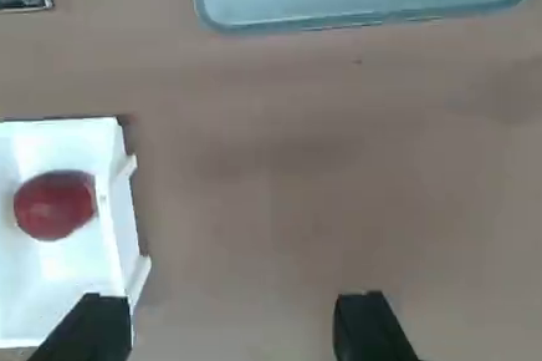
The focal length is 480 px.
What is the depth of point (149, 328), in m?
0.635
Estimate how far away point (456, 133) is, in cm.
55.1
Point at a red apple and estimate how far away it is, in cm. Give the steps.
Pixel: (54, 204)
Edge pixels: (54, 172), (54, 239)
Size in pixels = 239 - 172 = 67 px
Real size ~ 7.3 cm
Distance = focal length * real size / size in pixels = 480 * 7.3 / 67 = 52.3 cm
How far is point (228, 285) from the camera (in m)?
0.615
